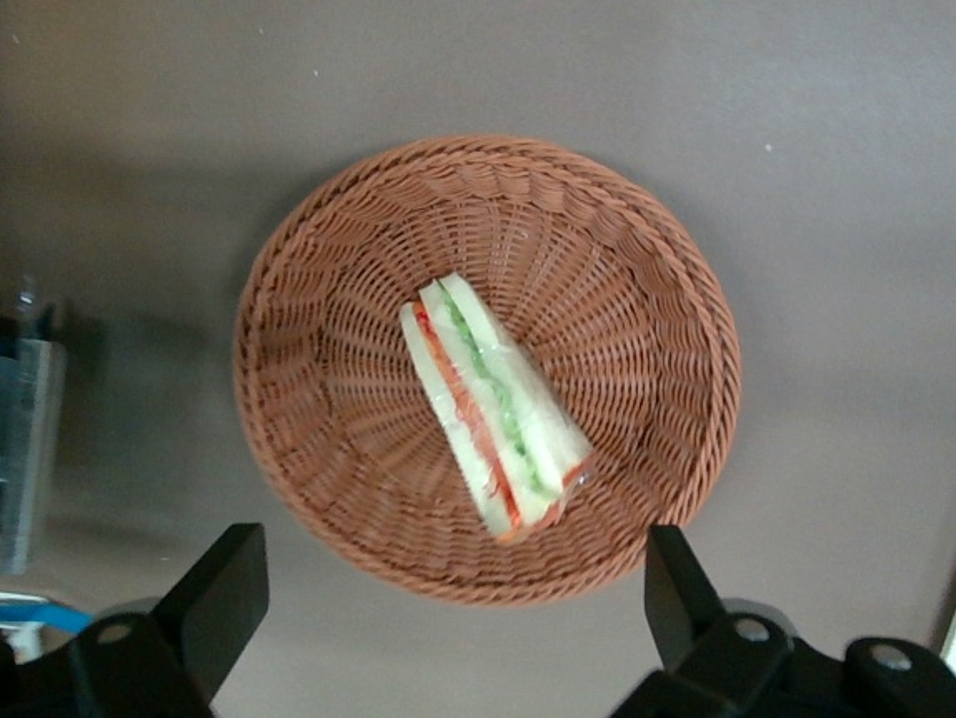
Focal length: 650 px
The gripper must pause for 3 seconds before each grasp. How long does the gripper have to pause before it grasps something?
3 seconds
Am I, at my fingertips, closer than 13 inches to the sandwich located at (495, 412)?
yes
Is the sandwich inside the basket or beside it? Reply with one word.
Inside
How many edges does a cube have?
Twelve edges
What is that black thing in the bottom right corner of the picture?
It is one of the gripper's black fingers, with round fasteners visible on it.
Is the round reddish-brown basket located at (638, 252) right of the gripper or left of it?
right
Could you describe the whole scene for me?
A wrapped sandwich with green and reddish fillings lies in a round woven basket on a plain grey surface. Two black gripper fingers reach in from the bottom corners, and part of a bluish-grey object shows at the left edge.
